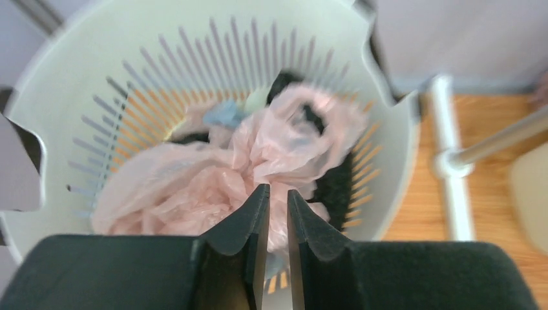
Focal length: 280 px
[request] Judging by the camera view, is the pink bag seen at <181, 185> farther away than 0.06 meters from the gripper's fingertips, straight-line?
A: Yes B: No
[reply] A
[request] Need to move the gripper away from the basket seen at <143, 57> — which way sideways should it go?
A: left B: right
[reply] B
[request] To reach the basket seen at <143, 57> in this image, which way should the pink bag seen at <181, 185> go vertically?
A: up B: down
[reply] A
